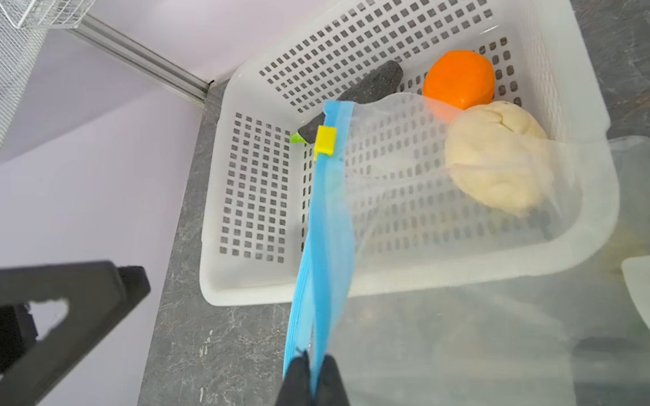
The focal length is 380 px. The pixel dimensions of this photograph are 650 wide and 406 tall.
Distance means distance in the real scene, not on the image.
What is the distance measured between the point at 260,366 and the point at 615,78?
0.424m

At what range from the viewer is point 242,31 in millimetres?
614

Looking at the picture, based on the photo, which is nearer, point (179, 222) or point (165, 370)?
point (165, 370)

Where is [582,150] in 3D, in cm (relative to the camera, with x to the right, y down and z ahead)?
(13.0, -2.6, 19.8)

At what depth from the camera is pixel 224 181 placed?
43.6cm

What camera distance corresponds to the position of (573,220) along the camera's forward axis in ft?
0.663

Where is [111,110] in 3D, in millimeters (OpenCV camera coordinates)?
(-387, -159, 659)

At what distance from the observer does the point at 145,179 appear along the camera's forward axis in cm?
69.9

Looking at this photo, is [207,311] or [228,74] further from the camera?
[228,74]

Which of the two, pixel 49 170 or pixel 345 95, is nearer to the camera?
pixel 345 95

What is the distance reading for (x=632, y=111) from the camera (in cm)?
27.5

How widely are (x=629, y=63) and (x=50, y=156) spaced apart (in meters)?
0.732

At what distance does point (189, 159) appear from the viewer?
77.0cm

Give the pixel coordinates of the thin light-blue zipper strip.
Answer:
(324, 210)

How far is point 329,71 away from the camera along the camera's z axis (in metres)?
0.433

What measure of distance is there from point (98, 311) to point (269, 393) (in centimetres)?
35.3

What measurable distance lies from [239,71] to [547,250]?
1.246 ft

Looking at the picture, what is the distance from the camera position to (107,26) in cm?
63.8
